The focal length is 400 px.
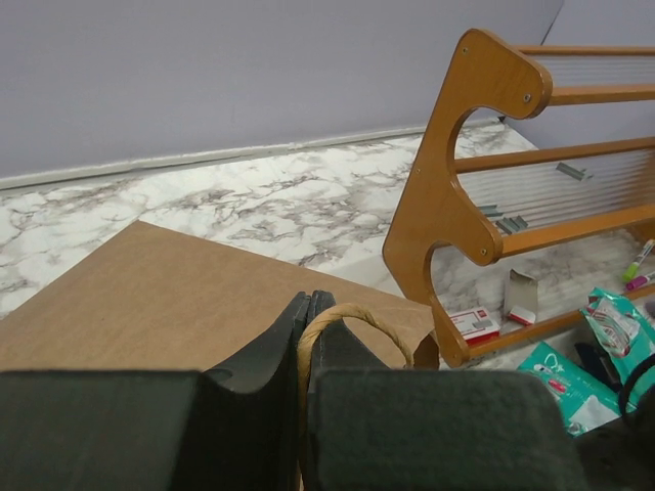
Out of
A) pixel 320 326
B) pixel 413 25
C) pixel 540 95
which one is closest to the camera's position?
pixel 320 326

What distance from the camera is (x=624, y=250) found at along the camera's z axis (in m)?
0.671

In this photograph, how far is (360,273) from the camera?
1.779 feet

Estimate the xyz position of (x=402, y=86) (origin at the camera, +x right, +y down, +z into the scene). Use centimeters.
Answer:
(13.6, -31.5, 76.4)

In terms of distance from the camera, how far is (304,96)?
0.686 m

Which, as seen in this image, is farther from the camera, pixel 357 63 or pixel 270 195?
pixel 357 63

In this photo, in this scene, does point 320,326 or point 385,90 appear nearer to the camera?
point 320,326

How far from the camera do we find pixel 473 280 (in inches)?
22.31

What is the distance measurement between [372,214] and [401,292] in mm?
150

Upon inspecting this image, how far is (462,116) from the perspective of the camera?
1.239 ft

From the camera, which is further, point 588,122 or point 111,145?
point 588,122

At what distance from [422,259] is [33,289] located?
44.6 cm

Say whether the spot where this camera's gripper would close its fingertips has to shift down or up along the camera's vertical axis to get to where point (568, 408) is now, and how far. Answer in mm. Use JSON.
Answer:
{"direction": "down", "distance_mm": 137}

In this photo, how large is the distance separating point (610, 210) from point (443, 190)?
0.699 feet

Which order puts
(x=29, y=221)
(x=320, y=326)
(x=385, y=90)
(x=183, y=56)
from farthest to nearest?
(x=385, y=90) > (x=183, y=56) > (x=29, y=221) > (x=320, y=326)

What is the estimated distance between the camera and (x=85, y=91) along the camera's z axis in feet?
1.744

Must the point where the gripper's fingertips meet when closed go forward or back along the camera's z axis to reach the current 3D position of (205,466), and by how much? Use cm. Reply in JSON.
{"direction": "back", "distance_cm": 11.4}

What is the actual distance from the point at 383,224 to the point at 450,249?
10.7 centimetres

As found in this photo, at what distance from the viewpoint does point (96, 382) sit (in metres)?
0.033

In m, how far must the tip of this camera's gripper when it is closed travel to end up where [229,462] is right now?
0.106

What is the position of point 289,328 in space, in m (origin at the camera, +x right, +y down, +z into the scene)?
(-0.011, 0.020, 0.103)

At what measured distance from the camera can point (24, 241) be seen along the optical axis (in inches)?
19.22

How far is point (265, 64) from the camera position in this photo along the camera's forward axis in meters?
0.615

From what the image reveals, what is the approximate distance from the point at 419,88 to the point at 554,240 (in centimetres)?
49.9

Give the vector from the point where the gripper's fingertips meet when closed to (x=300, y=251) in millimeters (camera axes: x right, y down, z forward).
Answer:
(-35, -18, 402)

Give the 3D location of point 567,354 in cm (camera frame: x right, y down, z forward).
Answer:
(30.1, 13.2, 50.6)

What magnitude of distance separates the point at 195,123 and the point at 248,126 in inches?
3.43
